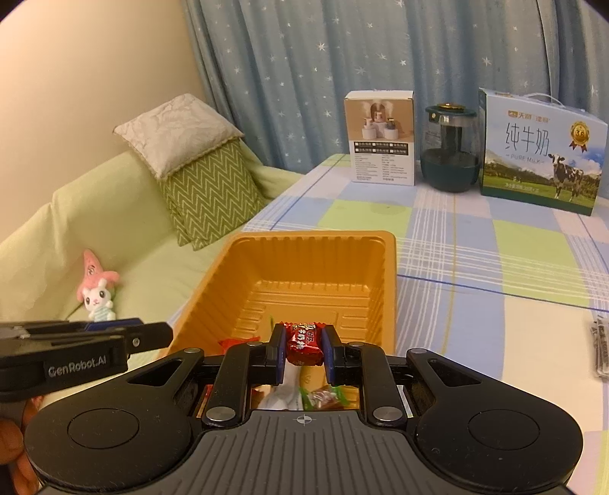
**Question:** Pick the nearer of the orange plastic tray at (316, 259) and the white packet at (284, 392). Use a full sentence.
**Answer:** Between the orange plastic tray at (316, 259) and the white packet at (284, 392), the one closer to the camera is the white packet.

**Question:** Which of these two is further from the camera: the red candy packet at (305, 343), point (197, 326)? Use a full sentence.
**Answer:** Depth comparison of the red candy packet at (305, 343) and point (197, 326): the farther is point (197, 326).

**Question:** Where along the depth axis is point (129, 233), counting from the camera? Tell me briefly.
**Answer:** The camera is separated from point (129, 233) by 1078 mm.

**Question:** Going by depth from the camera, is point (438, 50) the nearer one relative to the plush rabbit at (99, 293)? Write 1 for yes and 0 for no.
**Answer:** 1

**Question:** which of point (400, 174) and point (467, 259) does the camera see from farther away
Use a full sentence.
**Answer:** Depth comparison of point (400, 174) and point (467, 259): the farther is point (400, 174).

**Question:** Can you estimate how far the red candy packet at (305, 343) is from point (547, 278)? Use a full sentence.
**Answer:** From point (547, 278) to the red candy packet at (305, 343) it is 373 mm.

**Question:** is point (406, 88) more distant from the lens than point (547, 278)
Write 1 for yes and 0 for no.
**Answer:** 1

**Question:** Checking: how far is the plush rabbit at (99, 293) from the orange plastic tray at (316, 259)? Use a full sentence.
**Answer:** The distance from the plush rabbit at (99, 293) to the orange plastic tray at (316, 259) is 978 mm.

